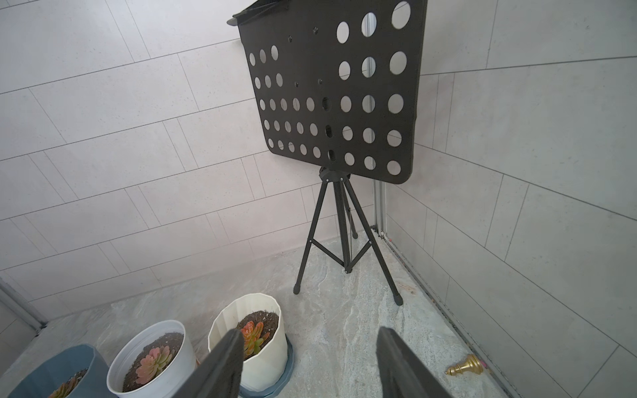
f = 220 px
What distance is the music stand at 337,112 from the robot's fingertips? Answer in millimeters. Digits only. 356
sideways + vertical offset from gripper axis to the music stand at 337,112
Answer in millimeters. right 44 and up 58
